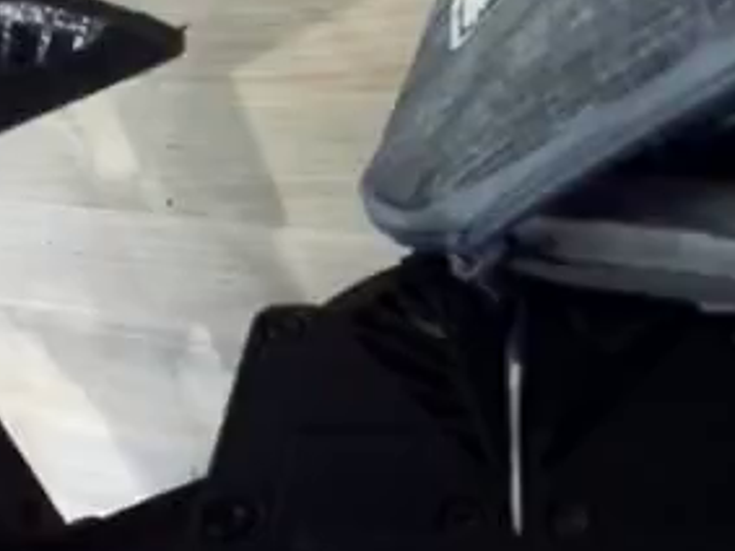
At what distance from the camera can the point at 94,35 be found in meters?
0.191

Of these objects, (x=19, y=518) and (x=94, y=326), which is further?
(x=94, y=326)

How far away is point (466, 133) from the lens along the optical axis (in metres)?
0.183

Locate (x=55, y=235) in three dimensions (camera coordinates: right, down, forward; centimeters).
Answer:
(-11.6, -1.6, 38.0)

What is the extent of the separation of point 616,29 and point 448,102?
0.040 m

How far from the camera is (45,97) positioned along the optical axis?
7.69 inches

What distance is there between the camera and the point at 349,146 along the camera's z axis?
0.939 ft

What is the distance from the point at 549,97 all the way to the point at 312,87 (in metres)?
0.126

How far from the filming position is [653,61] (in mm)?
160

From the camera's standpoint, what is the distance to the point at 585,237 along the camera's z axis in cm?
16.4

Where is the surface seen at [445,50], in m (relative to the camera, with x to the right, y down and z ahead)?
(0.017, -0.049, 0.204)

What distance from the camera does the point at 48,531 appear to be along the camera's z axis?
25.4 centimetres

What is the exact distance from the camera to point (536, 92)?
0.174 m

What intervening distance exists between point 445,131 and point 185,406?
0.220 meters

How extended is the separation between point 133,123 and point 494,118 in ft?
0.613

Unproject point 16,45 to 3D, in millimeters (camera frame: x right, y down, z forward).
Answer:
(-66, -44, 189)

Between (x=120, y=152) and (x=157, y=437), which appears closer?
(x=120, y=152)

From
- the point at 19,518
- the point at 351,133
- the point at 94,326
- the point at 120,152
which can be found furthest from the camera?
the point at 94,326

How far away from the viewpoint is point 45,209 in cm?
37.8

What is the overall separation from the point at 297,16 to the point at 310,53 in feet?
0.036

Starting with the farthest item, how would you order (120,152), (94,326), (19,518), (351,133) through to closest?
(94,326), (120,152), (351,133), (19,518)

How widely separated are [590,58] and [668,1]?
17mm

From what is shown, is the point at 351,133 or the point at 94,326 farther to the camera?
the point at 94,326
